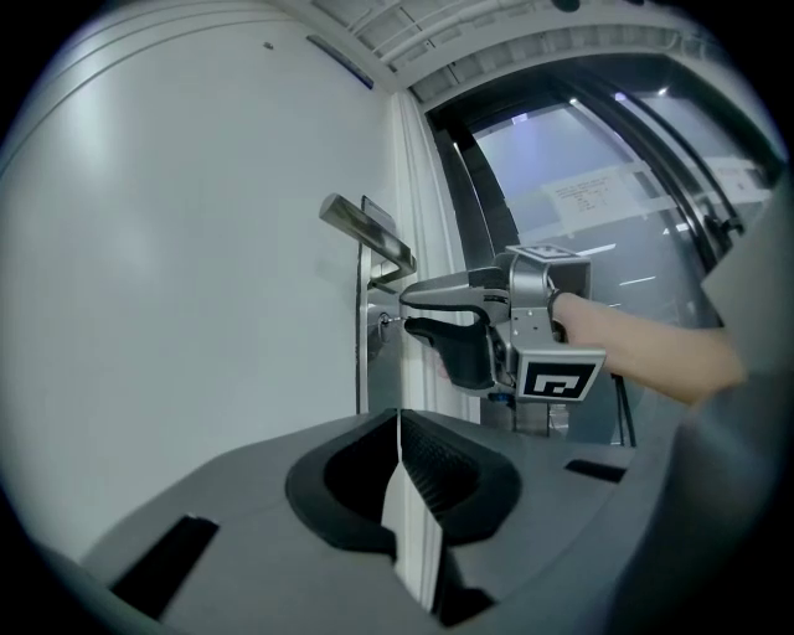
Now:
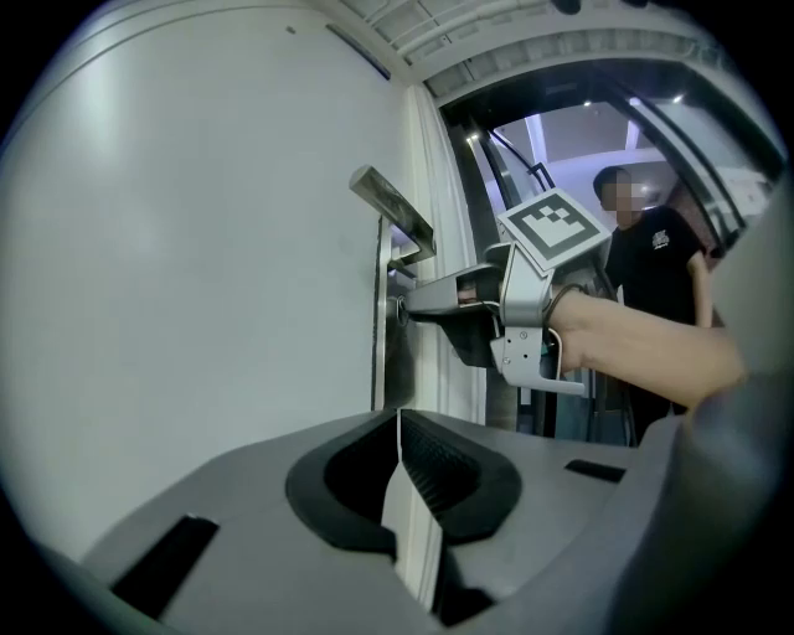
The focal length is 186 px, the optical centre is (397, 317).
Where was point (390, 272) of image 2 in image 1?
[370, 289]
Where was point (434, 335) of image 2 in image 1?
[419, 343]
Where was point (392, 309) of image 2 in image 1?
[373, 323]
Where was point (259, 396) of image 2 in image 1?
[252, 404]
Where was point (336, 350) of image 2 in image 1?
[320, 361]
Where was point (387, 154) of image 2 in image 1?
[369, 166]
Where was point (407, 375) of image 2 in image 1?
[391, 381]
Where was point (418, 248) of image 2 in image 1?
[398, 267]
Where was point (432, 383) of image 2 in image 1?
[416, 388]
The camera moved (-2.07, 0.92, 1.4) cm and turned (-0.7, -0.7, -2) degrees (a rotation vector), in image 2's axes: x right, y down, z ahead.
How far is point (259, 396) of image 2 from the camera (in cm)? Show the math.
In image 1: (252, 404)
Lens distortion: too large to triangulate
Estimated depth: about 10.7 cm
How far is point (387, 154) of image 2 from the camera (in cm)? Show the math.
In image 1: (369, 166)
Lens distortion: too large to triangulate
Estimated depth: about 28.0 cm
